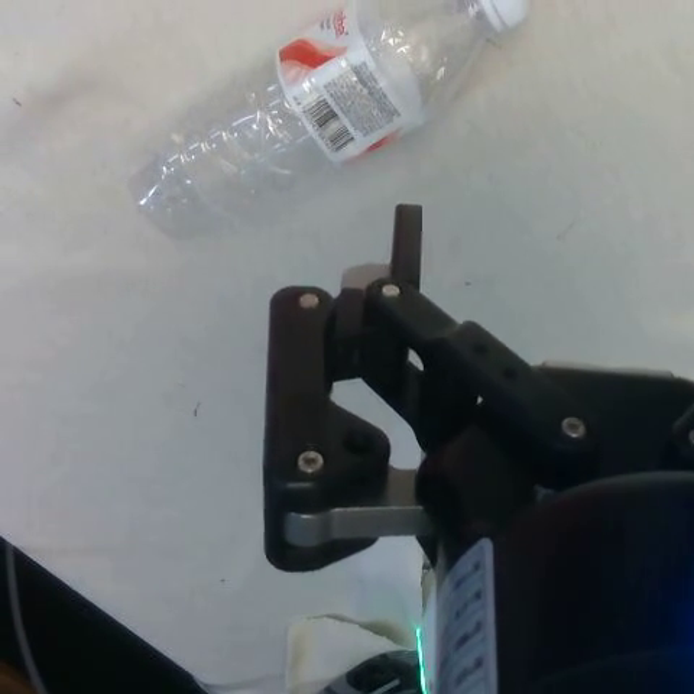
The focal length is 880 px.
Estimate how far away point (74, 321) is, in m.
0.591
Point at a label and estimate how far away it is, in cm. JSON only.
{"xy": [336, 87], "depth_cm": 43.0}
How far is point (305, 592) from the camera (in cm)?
80.6
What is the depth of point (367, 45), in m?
0.421
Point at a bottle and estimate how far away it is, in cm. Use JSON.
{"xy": [370, 73], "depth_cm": 42.6}
